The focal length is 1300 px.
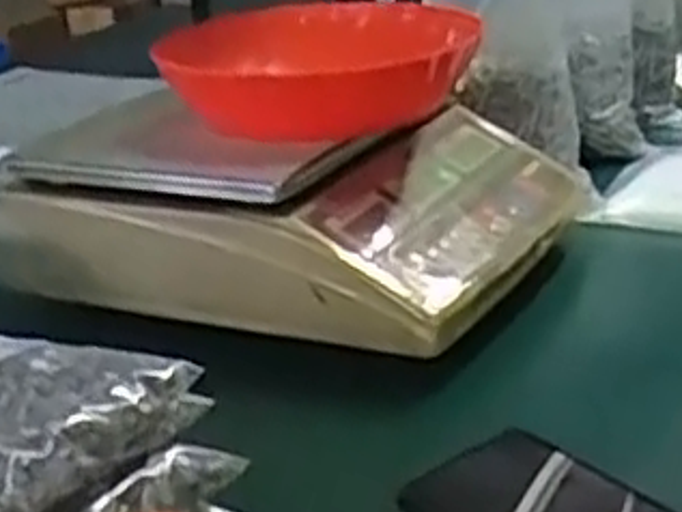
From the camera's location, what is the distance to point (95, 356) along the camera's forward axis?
0.54 metres

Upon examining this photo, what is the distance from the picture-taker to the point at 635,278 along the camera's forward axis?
0.92m

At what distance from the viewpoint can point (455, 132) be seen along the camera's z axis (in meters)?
0.88

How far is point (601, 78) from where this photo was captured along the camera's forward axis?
3.384 feet

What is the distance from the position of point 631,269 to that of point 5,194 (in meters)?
0.43

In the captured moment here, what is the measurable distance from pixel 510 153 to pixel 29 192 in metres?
0.32

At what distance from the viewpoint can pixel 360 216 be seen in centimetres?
74.7

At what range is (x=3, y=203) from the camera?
0.81m

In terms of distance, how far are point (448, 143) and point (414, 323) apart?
0.20 meters

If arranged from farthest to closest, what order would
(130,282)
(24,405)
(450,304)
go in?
(130,282) > (450,304) > (24,405)

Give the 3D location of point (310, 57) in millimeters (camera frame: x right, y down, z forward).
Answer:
(-21, -140, 910)

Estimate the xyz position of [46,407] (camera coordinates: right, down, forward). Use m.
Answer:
(-0.115, 0.059, 0.503)

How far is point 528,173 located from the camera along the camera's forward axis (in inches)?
34.51

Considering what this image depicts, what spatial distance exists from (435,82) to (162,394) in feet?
1.10

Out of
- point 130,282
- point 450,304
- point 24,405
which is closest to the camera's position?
point 24,405

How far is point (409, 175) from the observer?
2.657ft

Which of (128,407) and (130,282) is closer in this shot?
(128,407)

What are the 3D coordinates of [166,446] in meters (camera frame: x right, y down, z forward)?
(-0.073, 0.080, 0.547)

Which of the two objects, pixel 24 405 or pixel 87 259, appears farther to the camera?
pixel 87 259

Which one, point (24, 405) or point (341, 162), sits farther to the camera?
point (341, 162)

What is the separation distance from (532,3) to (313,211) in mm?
362

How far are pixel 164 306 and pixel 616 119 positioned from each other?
0.44 metres

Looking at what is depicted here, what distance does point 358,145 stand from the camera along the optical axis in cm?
75.7
